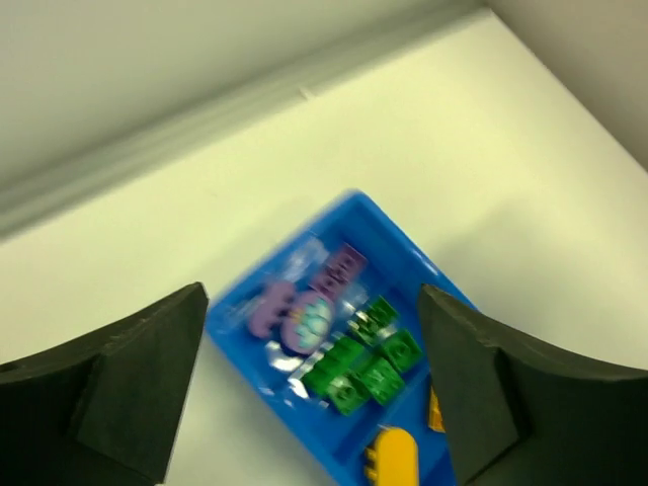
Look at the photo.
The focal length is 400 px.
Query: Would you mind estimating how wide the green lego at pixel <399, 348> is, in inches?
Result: 1.5 inches
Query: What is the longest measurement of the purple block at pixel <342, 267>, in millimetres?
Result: 61 millimetres
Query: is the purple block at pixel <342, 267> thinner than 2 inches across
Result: yes
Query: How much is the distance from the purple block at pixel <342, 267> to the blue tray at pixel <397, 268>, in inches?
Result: 2.3 inches
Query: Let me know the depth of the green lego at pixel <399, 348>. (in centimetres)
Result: 39.8 centimetres
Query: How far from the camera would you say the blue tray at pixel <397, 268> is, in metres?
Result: 0.419 metres
